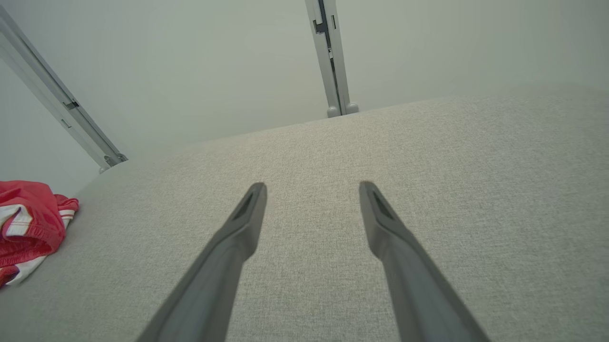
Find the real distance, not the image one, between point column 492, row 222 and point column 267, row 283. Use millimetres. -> 212 millimetres
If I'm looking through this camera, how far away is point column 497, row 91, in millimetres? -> 394 millimetres
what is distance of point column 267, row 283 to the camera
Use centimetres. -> 22.1 centimetres
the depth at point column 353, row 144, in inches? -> 13.9 inches
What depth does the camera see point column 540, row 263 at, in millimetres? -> 174 millimetres
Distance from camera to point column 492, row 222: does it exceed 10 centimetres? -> Yes
